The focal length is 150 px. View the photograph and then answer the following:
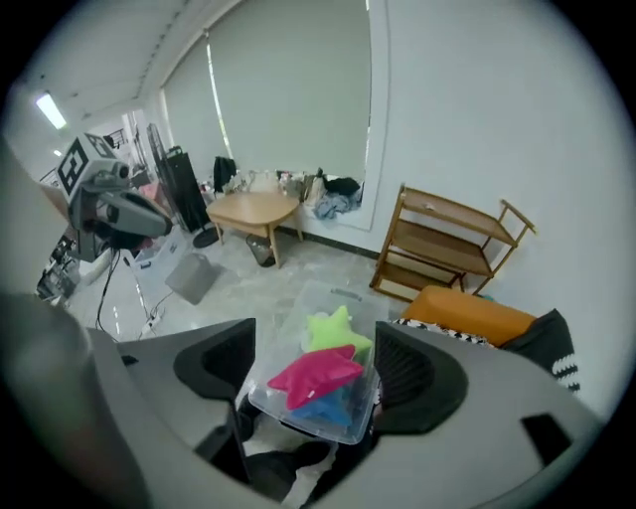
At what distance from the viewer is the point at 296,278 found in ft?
3.984

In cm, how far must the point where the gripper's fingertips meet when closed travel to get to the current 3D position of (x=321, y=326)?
71.5

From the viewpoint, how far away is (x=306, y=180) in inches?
46.93

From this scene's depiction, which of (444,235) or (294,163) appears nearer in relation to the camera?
(444,235)

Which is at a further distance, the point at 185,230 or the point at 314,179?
the point at 185,230

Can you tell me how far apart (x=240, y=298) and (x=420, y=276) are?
4.712ft

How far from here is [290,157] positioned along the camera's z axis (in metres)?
1.251

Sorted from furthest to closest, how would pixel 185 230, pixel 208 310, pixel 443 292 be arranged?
pixel 185 230 → pixel 208 310 → pixel 443 292

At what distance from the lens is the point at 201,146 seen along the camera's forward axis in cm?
171.8

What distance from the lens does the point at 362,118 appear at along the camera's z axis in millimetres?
799

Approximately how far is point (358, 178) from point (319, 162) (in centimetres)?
35.6

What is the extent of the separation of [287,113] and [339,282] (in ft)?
4.825

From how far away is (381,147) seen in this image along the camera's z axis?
768 millimetres

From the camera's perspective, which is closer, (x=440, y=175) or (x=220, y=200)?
(x=440, y=175)

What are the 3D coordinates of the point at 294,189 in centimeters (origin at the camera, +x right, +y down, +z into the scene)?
(-20.4, -53.7, 128.3)

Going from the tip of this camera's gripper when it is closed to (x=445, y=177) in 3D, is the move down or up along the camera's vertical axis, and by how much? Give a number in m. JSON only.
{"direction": "up", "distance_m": 0.476}

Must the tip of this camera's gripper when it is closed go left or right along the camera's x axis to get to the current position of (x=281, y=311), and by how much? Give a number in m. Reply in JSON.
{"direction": "left", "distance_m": 0.246}

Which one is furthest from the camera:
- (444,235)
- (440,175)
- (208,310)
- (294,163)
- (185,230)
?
(185,230)

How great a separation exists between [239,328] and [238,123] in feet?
6.507

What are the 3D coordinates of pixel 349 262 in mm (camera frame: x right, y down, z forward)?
(285, 123, 1313)

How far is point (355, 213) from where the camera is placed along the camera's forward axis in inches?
44.93

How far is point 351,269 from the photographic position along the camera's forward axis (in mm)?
1255

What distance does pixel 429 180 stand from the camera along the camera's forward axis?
733mm

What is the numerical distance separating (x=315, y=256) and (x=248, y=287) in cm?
64.6

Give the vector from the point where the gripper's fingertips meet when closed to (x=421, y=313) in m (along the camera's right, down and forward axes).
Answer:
(0.398, 0.189, 0.362)

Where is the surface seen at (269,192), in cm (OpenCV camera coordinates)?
(-48.9, -58.4, 144.5)

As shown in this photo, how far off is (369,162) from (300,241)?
3.266ft
